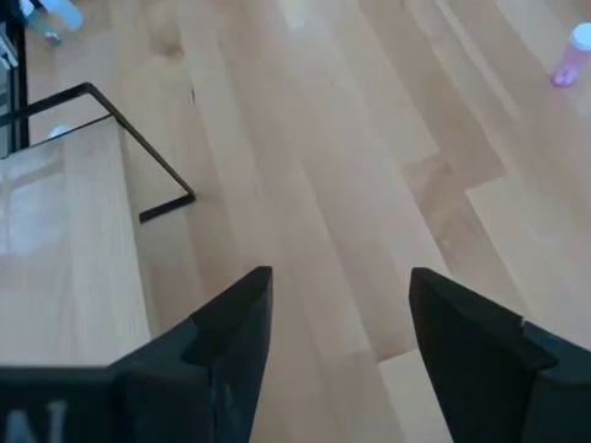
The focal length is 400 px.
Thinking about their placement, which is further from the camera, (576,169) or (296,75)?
(296,75)

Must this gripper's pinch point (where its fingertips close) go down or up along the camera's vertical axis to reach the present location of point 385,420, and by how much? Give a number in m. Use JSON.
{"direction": "down", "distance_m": 0.150}

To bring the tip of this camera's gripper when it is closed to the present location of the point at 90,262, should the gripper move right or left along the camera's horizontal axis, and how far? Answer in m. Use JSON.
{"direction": "left", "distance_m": 0.154}

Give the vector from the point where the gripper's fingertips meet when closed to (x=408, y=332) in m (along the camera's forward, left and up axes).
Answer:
(0.244, -0.089, -0.082)

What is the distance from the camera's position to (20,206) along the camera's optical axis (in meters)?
0.31

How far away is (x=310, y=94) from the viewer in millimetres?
469

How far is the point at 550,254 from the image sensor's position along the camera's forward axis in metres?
0.35

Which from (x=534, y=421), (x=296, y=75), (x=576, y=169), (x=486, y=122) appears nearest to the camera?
(x=534, y=421)

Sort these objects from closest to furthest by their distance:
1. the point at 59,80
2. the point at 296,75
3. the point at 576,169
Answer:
1. the point at 576,169
2. the point at 296,75
3. the point at 59,80

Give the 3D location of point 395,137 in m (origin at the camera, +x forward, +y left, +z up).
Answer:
(0.427, -0.109, 0.092)

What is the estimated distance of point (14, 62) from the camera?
588mm

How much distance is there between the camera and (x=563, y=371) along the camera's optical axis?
0.180 feet

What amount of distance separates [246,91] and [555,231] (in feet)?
1.21

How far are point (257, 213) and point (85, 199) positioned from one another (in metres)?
0.17

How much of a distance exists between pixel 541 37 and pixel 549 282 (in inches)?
11.13

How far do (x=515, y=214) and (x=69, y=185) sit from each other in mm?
390

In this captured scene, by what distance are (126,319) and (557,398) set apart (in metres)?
0.25

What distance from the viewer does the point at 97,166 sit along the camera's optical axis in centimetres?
30.5

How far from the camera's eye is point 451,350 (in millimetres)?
81

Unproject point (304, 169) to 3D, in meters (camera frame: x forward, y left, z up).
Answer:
(0.435, -0.010, 0.058)

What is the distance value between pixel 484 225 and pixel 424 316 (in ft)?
1.04

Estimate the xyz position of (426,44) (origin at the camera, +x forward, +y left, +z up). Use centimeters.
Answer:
(46.3, -15.6, 21.0)

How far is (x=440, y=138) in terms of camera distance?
0.42 metres

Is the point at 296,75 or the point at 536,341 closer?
the point at 536,341

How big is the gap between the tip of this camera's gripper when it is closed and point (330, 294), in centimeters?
27.6

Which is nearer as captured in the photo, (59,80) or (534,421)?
(534,421)

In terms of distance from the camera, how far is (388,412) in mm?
333
